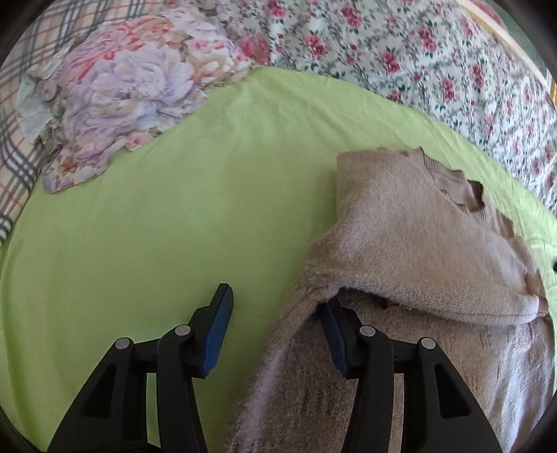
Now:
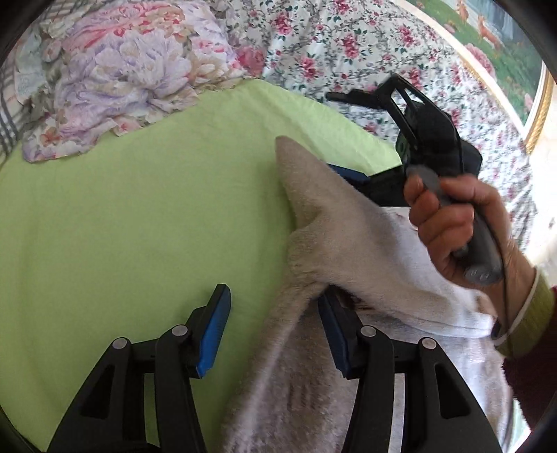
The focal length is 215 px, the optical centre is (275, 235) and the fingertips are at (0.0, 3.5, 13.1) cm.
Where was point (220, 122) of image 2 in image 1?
[232, 117]
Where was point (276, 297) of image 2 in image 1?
[287, 297]
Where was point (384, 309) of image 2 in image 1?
[414, 307]
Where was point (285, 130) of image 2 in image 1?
[301, 113]
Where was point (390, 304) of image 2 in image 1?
[420, 302]
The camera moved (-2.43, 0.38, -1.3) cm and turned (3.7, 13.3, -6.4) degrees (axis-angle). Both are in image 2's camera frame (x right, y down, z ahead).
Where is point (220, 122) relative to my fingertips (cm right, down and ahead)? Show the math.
Match in image 1: (232, 117)
Lens distortion: too large to triangulate
Estimated depth: about 26.8 cm
Right of the camera: about -7.8 cm
Down from the camera: about -15.9 cm
Offset = (right, down, depth) - fingertips = (-7.8, -15.9, 26.8) - (0.0, 3.5, 13.1) = (-7.8, -19.4, 13.7) cm
Between the fingers? no
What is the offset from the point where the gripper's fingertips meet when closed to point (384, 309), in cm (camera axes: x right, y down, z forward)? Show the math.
Match in image 1: (414, 307)
Lens distortion: too large to triangulate
Estimated depth: about 12.0 cm
Right of the camera: about 7.0 cm
Down from the camera: about 4.8 cm
Offset = (right, down, depth) - fingertips = (7.0, 4.8, 12.0) - (0.0, 3.5, 13.1) = (7.0, 1.3, -1.1) cm
Between the fingers? no
